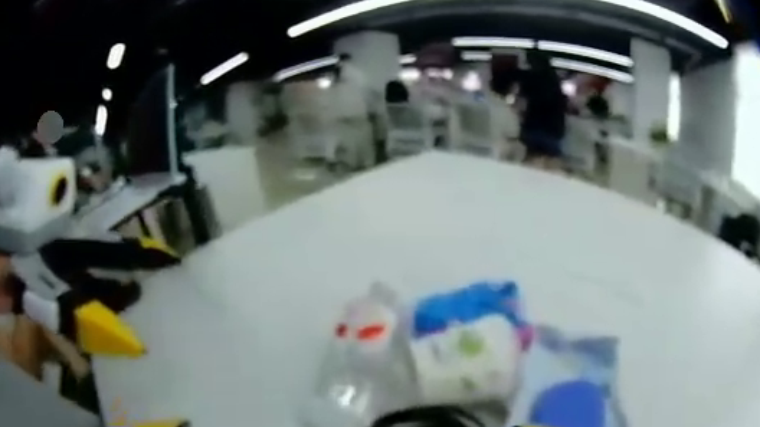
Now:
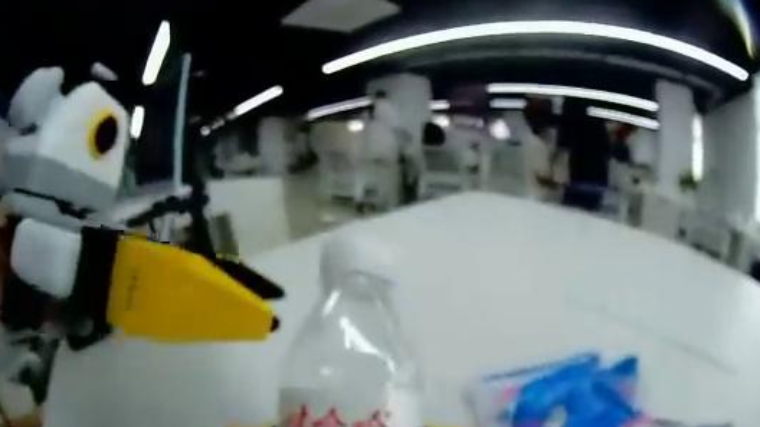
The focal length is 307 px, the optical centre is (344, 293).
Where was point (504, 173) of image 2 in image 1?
[471, 127]
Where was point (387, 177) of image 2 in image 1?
[357, 135]
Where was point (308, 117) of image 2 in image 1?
[276, 79]
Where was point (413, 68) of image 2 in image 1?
[380, 25]
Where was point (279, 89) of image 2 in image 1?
[245, 56]
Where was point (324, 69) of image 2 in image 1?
[289, 33]
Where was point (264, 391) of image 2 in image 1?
[264, 319]
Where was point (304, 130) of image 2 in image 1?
[272, 91]
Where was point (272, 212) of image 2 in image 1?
[248, 178]
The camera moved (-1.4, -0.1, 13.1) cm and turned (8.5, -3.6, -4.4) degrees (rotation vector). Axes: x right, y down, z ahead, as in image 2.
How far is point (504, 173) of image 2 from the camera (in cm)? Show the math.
Match in image 1: (471, 127)
Lens distortion: too large to triangulate
Depth ~ 221.3 cm
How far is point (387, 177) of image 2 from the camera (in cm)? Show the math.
Match in image 1: (357, 135)
Lens distortion: too large to triangulate
Depth ~ 307.6 cm
